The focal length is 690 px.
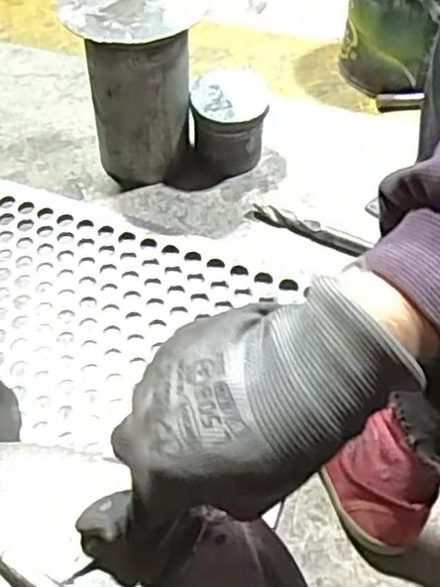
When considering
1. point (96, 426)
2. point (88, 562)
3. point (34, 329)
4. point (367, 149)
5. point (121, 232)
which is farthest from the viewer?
point (367, 149)

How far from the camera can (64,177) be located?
837 millimetres

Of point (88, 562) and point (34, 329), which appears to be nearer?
point (88, 562)

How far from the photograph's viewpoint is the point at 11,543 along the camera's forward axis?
0.353m

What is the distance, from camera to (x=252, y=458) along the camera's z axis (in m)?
0.274

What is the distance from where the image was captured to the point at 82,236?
2.544 ft

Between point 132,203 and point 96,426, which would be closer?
point 96,426

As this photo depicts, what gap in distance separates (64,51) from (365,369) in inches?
34.29

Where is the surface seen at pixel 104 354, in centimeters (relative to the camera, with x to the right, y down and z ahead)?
(-11.5, 6.0, 68.6)

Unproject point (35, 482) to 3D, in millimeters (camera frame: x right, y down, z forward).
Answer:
(-102, 104, 386)

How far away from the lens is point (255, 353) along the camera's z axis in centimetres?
29.0

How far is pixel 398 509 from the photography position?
0.537 metres

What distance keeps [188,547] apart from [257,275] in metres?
0.419

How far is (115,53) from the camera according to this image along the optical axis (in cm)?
69.4

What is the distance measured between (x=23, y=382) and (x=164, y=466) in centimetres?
41.8

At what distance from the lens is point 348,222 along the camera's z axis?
2.601ft

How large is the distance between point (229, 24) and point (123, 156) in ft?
1.218

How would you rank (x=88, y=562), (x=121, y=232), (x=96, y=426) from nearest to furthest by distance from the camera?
(x=88, y=562) → (x=96, y=426) → (x=121, y=232)

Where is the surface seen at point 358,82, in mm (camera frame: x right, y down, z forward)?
(192, -293, 960)

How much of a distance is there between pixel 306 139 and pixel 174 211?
0.716 ft

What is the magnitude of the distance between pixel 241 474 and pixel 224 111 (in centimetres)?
57.7

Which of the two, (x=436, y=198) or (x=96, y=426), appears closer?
(x=436, y=198)

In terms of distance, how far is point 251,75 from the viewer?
0.934 m
